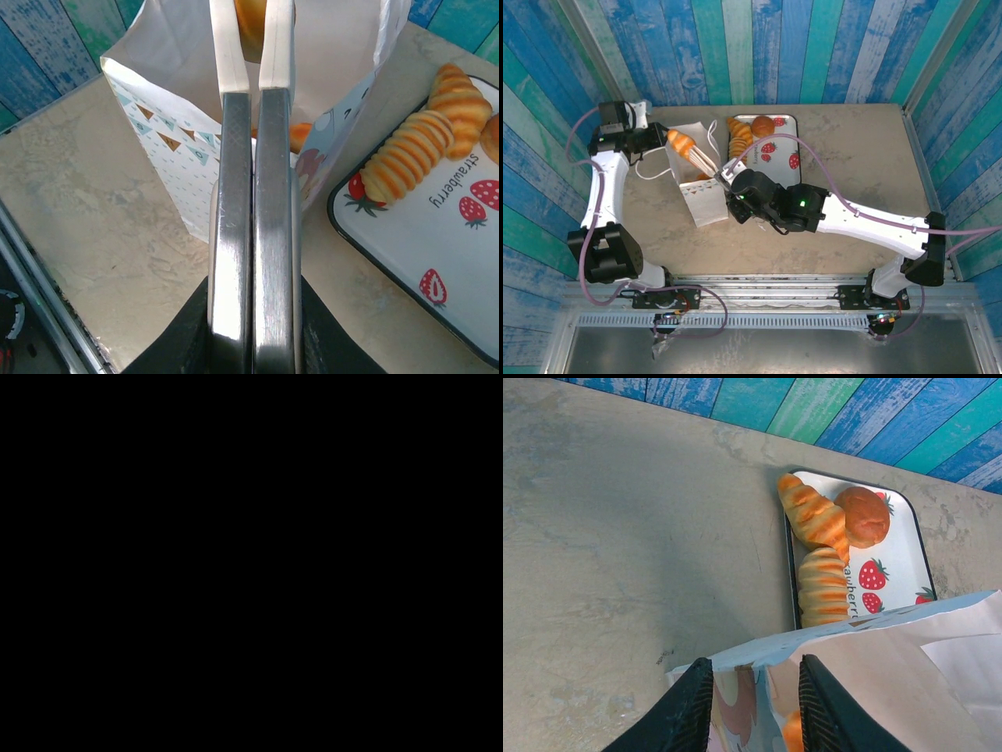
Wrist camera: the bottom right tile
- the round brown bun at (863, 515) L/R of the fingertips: Right.
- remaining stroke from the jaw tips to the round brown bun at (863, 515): 35.2 cm.
